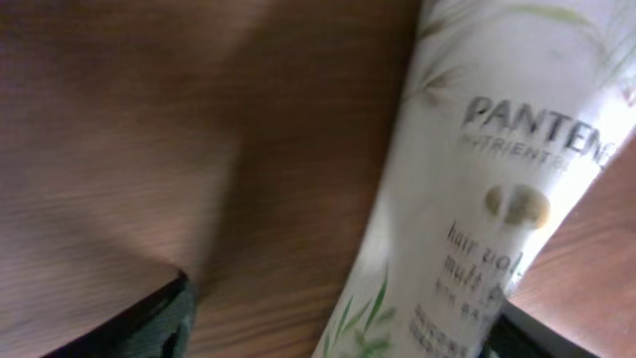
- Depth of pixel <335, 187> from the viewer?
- The camera is 10.3 centimeters from pixel <335, 187>.
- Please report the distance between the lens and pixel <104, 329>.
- The camera is 6.4 centimeters from pixel <104, 329>.
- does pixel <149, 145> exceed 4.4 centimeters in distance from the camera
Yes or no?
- Yes
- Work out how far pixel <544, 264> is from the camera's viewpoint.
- It's about 18.7 centimeters away.
